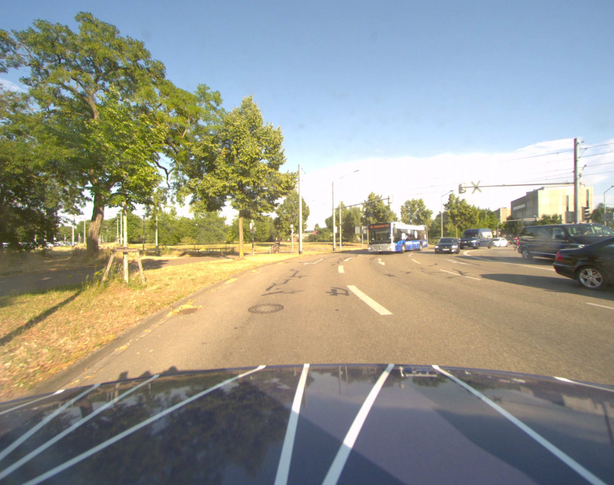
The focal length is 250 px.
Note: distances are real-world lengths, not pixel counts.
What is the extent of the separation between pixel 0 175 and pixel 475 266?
1031 inches

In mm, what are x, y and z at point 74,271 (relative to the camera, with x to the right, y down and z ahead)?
(-11528, 1404, 12414)

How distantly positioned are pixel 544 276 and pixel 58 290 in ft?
49.3

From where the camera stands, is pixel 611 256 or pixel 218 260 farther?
pixel 218 260

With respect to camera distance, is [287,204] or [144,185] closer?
[144,185]

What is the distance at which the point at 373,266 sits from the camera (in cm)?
1449

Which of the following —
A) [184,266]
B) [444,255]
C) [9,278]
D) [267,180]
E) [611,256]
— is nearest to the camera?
[611,256]

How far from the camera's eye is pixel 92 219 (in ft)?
56.1

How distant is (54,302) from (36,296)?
129cm

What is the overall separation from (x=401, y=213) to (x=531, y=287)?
4320 cm

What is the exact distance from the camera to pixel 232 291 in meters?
8.22

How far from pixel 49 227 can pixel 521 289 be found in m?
28.9

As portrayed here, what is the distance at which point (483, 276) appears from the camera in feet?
33.7

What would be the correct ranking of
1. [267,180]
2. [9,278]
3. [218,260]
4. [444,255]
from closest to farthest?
[9,278]
[267,180]
[218,260]
[444,255]

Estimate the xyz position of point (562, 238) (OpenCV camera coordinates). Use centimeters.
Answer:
(1397, -23, 1367)

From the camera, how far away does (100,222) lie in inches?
682

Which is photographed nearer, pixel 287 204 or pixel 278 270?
pixel 278 270

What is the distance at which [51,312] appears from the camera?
18.4 feet

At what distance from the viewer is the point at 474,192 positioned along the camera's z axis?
22.8m

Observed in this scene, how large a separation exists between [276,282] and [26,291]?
7967 mm

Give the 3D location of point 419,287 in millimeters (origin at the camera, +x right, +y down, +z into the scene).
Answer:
(3697, 1471, 8234)

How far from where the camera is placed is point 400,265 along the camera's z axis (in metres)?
15.0

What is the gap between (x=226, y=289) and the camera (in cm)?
848
